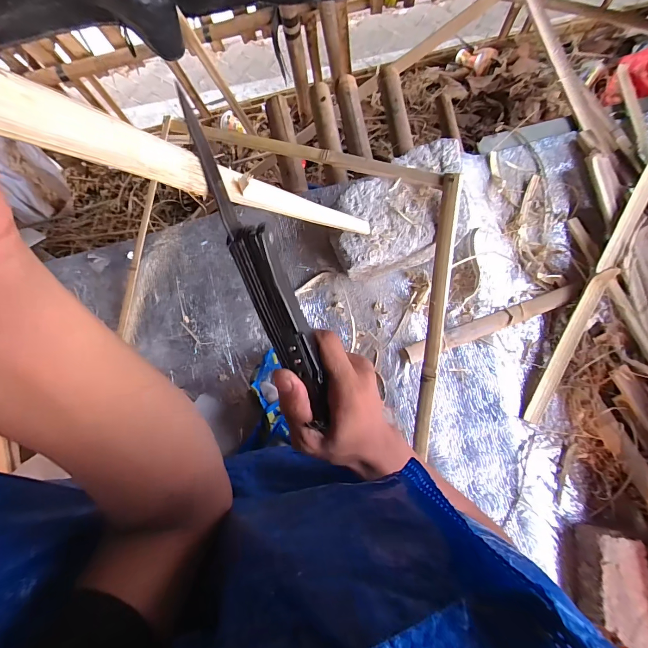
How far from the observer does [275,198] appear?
32.6 centimetres

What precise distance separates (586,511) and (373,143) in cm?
107.8

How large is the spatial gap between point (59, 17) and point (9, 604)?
94.2cm

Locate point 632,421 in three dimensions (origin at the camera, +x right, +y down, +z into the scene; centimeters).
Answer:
(46.3, 14.6, 50.7)

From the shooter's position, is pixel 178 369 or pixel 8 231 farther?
pixel 178 369

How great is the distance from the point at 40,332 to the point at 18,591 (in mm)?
239

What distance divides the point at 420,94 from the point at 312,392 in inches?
47.09

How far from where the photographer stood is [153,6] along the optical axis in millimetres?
599

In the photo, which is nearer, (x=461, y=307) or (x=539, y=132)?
(x=461, y=307)

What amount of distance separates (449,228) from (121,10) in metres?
0.716

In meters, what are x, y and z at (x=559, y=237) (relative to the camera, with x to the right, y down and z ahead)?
(0.404, -0.149, 0.580)

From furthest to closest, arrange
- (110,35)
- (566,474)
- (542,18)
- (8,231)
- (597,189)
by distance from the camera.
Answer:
1. (110,35)
2. (542,18)
3. (597,189)
4. (566,474)
5. (8,231)

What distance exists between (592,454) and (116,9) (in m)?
1.110

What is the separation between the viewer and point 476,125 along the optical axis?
1034mm

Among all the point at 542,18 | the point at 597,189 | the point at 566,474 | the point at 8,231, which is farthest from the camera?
the point at 542,18

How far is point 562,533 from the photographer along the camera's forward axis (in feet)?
1.602

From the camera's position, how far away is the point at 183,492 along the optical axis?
0.213 metres

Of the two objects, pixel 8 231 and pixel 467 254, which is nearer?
pixel 8 231

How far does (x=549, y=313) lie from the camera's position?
55.6 centimetres

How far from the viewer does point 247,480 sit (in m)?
0.362

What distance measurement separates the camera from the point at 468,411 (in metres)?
0.519

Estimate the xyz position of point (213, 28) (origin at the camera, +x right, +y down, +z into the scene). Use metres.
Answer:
(-0.275, -0.739, 0.842)

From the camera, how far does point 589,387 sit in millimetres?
512
